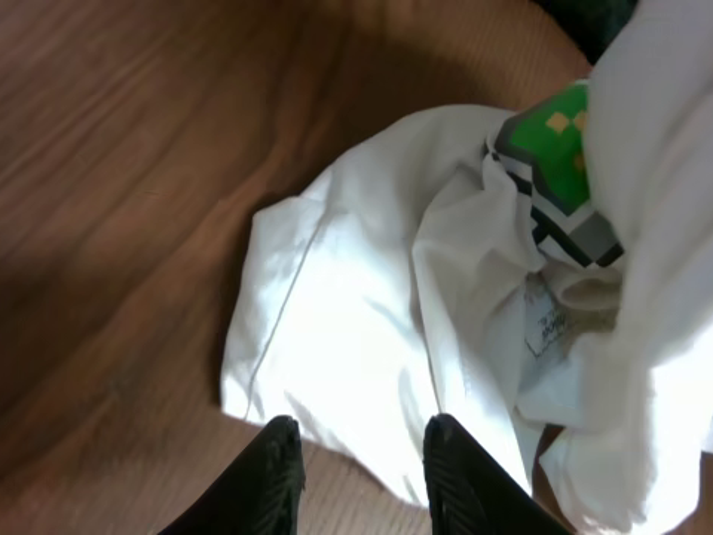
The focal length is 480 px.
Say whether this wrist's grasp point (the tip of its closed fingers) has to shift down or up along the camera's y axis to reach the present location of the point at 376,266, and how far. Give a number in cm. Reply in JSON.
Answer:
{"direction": "up", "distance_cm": 3.4}

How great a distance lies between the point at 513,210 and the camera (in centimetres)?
20.9

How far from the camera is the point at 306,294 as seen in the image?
0.198 metres

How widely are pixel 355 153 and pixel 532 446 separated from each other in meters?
0.164

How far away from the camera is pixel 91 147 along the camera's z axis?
207 mm

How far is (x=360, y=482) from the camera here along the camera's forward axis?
0.655 feet

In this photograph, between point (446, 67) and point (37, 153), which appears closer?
point (37, 153)

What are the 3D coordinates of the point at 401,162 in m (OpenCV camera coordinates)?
(0.022, -0.050, 0.232)

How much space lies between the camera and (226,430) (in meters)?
0.188

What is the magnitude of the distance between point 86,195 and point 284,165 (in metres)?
0.088

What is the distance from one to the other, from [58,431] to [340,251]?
12.3 centimetres

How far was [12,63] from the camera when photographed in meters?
0.207

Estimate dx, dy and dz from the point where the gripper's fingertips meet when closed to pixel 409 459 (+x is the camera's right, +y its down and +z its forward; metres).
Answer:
(0.021, 0.044, 0.099)

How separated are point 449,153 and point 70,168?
0.549ft

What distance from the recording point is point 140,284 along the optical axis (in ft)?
0.640

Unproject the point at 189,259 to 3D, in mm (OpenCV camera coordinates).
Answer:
(-71, -3, 206)

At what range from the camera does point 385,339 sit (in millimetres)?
204

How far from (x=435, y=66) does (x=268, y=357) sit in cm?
21.7

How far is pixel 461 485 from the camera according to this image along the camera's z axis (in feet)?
0.235

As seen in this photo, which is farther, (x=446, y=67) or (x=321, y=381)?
(x=446, y=67)

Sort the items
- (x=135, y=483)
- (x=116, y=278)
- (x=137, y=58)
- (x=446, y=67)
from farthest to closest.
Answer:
(x=446, y=67), (x=137, y=58), (x=116, y=278), (x=135, y=483)

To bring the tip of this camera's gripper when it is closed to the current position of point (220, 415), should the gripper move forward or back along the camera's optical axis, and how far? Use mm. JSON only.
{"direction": "forward", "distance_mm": 94}

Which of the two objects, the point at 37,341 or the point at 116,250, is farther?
the point at 116,250

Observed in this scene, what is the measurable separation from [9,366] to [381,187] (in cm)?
16.1

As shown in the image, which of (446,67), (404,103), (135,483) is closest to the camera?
(135,483)

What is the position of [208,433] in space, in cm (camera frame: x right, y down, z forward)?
(-5.7, 6.4, 18.5)

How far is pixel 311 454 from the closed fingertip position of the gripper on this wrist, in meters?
0.111
